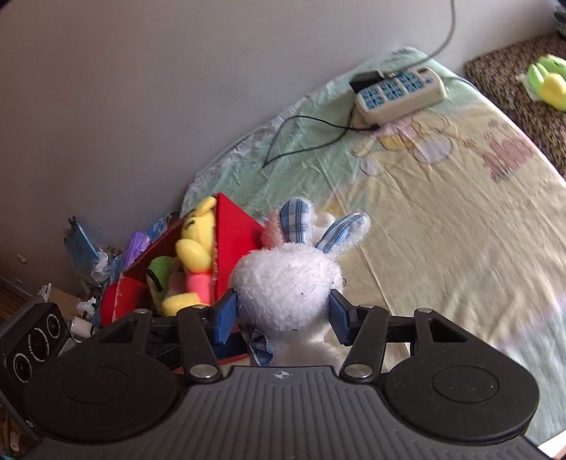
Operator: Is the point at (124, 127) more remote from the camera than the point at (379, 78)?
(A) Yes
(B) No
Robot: (A)
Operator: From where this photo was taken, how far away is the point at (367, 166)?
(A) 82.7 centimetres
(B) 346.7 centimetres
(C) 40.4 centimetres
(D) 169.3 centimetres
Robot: (C)
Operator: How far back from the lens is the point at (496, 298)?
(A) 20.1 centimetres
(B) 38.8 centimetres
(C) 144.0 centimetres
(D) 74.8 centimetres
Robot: (A)
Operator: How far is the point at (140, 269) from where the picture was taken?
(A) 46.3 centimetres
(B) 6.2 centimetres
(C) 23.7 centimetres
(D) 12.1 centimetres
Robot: (A)
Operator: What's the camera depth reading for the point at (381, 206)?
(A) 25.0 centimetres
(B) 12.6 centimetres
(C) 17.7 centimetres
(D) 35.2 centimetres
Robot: (D)
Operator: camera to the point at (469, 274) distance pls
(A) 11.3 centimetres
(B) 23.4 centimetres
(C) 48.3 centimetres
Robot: (B)
